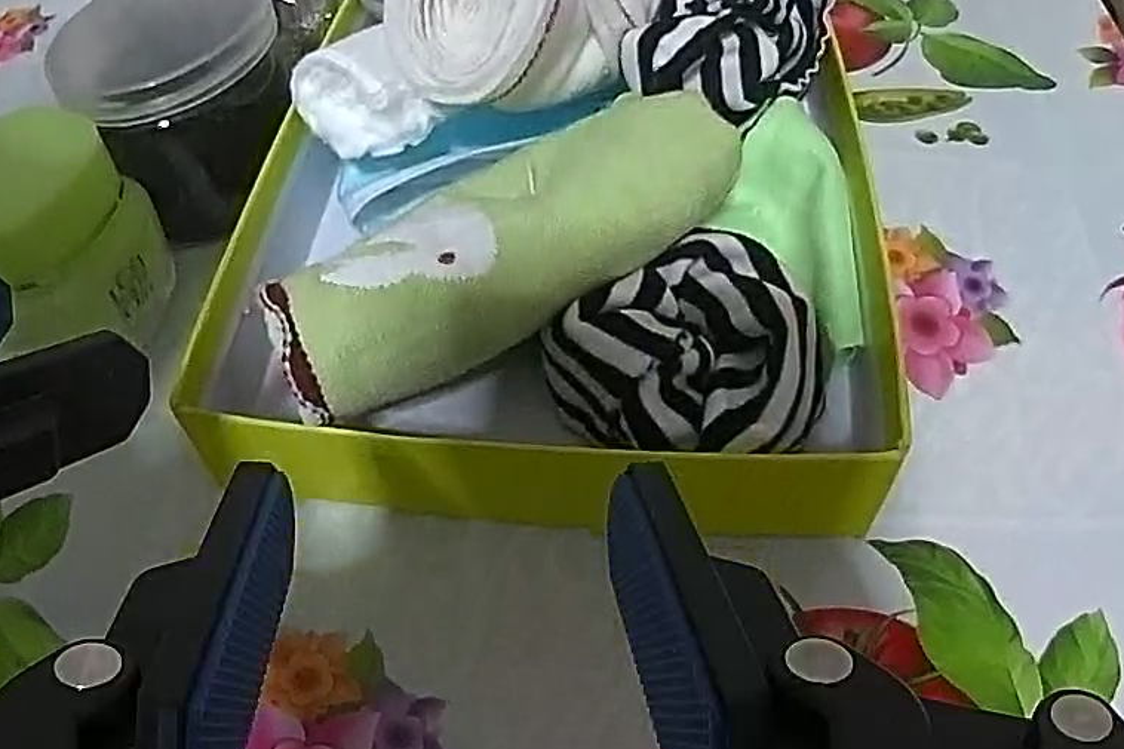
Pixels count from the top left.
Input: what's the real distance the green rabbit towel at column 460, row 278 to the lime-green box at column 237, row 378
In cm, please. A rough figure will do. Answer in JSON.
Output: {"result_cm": 7}
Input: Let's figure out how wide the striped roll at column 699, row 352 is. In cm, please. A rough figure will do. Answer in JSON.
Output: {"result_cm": 6}
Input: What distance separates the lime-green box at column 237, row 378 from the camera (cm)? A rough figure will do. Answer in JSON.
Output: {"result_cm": 21}
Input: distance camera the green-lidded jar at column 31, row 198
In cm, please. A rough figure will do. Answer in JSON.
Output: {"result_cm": 20}
